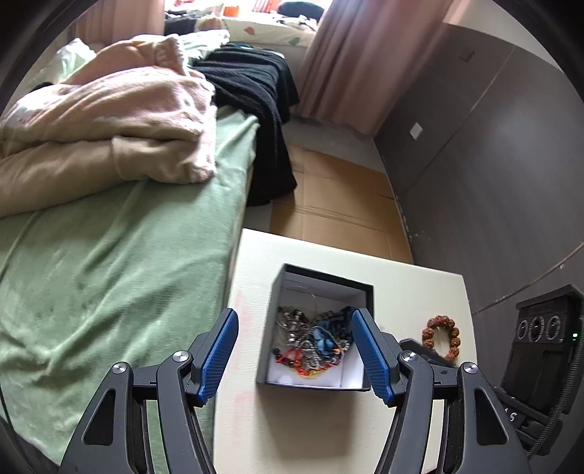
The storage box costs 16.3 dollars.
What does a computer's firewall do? A firewall monitors network traffic and blocks connections that are not allowed.
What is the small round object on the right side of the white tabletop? A reddish-brown beaded bracelet
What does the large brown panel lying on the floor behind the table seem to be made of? Cardboard
Tell me how far into the scene the cream table at column 292, row 430 sits, measured from the camera. Measure in centimeters. Its depth is about 18.5 cm.
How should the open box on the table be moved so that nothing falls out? Keep it level and upright
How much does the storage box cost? The storage box costs 16.3 dollars.
